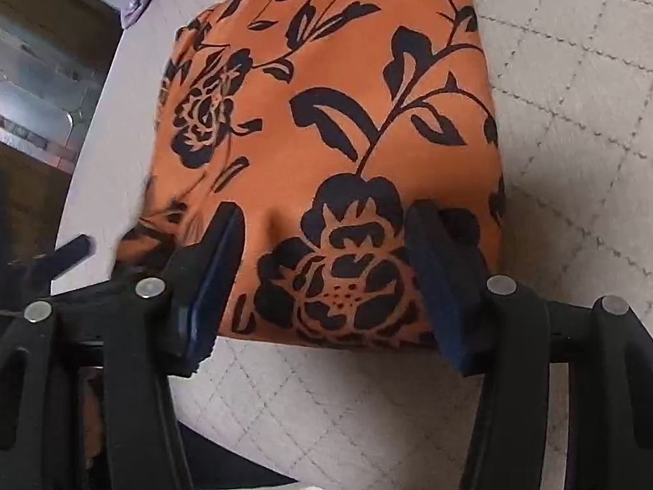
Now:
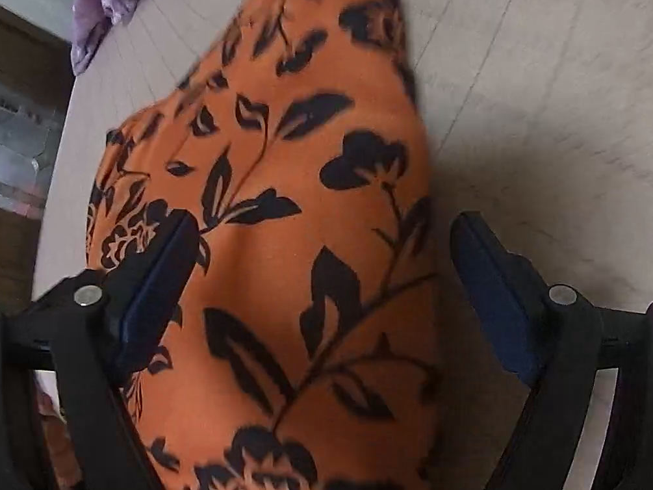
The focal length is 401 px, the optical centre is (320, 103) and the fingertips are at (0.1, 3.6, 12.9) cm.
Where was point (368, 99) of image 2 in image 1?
out of view
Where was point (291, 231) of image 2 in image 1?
[372, 23]
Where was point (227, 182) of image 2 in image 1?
[311, 16]
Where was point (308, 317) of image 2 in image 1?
[390, 68]
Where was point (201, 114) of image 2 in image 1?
out of view
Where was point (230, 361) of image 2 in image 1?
[316, 123]
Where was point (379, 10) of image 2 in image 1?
out of view
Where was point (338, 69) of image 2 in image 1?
out of view
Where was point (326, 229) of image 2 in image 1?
[401, 16]
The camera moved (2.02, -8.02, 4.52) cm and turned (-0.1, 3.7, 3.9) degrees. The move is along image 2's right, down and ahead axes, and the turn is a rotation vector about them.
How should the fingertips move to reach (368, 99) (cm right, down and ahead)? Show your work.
Same point in image 1: out of view, so can't triangulate
Depth by eye ≈ 15.0 cm
Right of the camera = (x − centre x) × depth ÷ focal length = (368 − 320) × 15.0 ÷ 401 = 1.8 cm
Down from the camera = (y − centre y) × depth ÷ focal length = (99 − 103) × 15.0 ÷ 401 = -0.1 cm
Offset = (right, down, depth) − fingertips = (1.8, -0.1, 15.0) − (0.1, 3.6, 12.9) = (1.7, -3.7, 2.1) cm
Between the fingers? no
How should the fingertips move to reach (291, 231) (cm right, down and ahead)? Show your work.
Same point in image 1: (372, 23)
Lens distortion: small
Without the rotation = (372, 23) rotated by (0.1, -3.7, -3.9) degrees = (340, 20)
Disparity in y = 20 − 231 = -211 px
Pixels from centre = 20 − 103 = -83 px
Depth = (focal length × move down − pixels from centre × move ahead) ÷ disparity = (401 × (-8.02) − (-83) × 4.52) ÷ (-211) = (-3216.02 − (-375.16)) ÷ (-211) = -2840.86 ÷ (-211) = 13.5 cm
Right of the camera ≈ -1.0 cm
Down from the camera ≈ 4.5 cm
Offset = (right, down, depth) − fingertips = (-1.0, 4.5, 13.5) − (0.1, 3.6, 12.9) = (-1.1, 0.9, 0.6) cm
Between the fingers? yes
